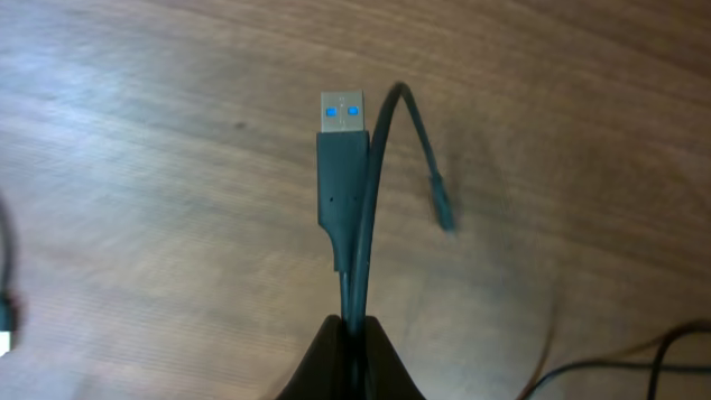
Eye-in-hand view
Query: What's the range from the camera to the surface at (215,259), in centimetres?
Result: 20.8
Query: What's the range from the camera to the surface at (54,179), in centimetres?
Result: 19.8
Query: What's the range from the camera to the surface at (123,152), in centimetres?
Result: 20.0
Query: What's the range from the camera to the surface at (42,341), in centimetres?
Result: 20.4
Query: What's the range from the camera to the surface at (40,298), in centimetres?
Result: 20.2
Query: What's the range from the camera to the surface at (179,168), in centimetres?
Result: 20.3
